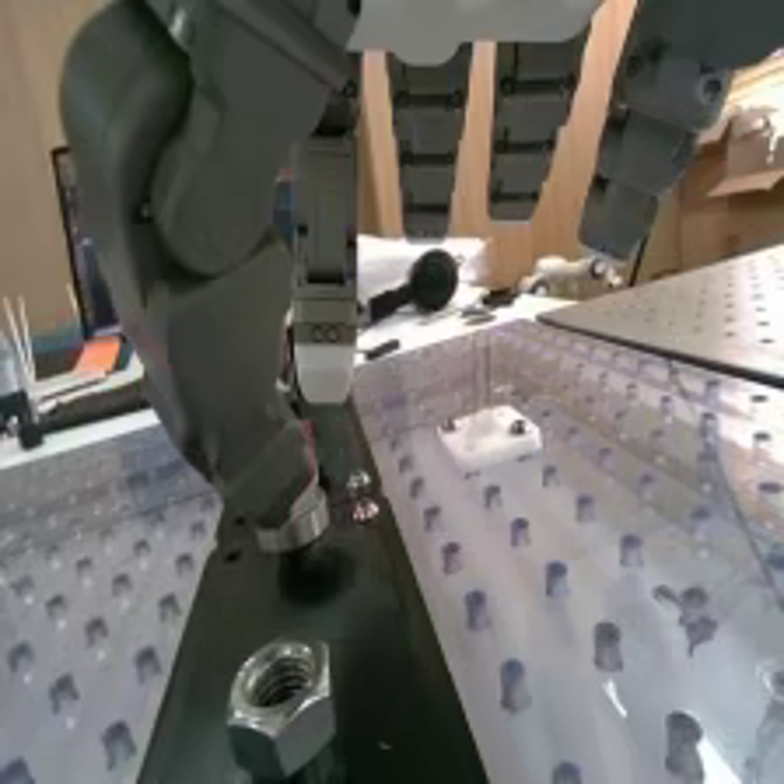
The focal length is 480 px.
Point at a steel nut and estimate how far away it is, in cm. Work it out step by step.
Location: (281, 715)
Endpoints: (229, 710), (330, 710)
Size in the image = 330 - 229 = 101 px
True size ≈ 1.8 cm
Distance from the camera = focal length * true size / size in the image = 480 * 1.8 / 101 = 8.6 cm
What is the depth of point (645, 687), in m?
0.102
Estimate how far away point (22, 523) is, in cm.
26.9
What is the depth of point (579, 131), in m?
2.724
